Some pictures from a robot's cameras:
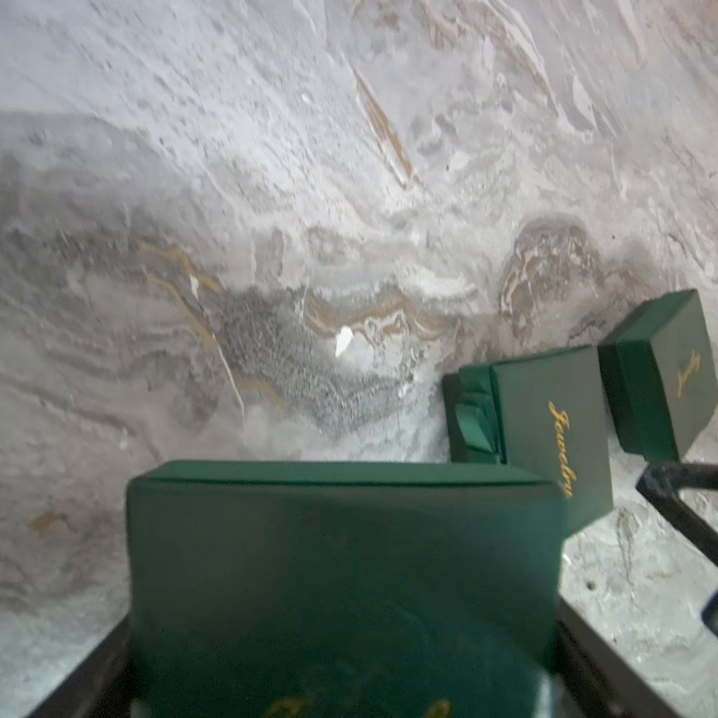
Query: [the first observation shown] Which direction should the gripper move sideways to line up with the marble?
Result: left
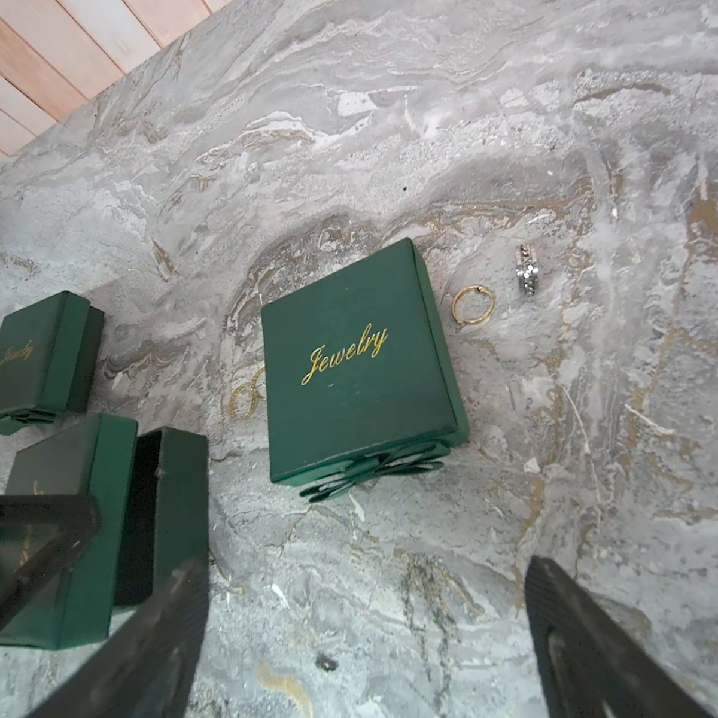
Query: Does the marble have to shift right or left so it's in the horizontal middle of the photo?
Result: left
